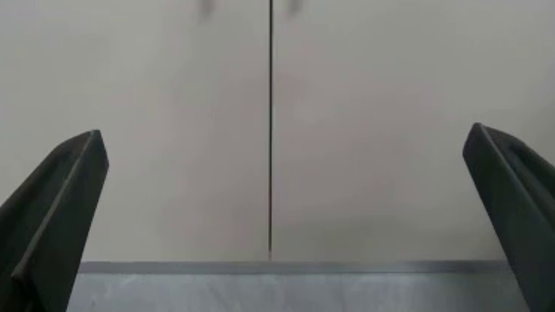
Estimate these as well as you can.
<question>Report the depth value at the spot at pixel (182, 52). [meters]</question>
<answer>0.476 m</answer>
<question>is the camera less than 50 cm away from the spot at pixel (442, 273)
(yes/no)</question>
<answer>no</answer>
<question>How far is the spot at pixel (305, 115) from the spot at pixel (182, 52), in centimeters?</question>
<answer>15.1 cm</answer>
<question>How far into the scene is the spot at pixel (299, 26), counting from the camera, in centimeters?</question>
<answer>46.2 cm</answer>
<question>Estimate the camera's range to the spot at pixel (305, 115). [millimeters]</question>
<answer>542 mm</answer>
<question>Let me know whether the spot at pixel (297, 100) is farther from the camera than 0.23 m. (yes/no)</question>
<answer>yes</answer>
